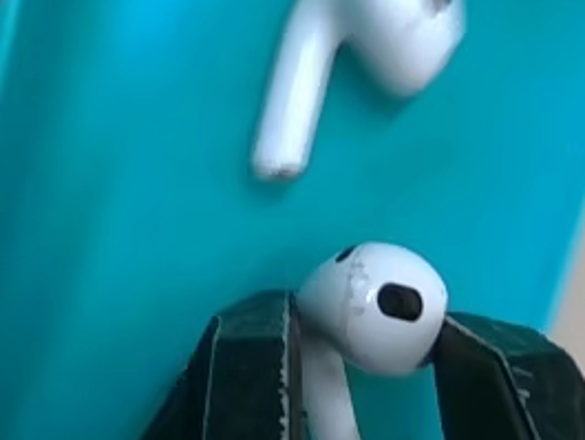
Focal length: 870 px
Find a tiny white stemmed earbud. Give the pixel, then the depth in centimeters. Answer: (367, 328), 9.2 centimetres
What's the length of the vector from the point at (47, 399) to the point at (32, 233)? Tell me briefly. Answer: Looks like 2.0 centimetres.
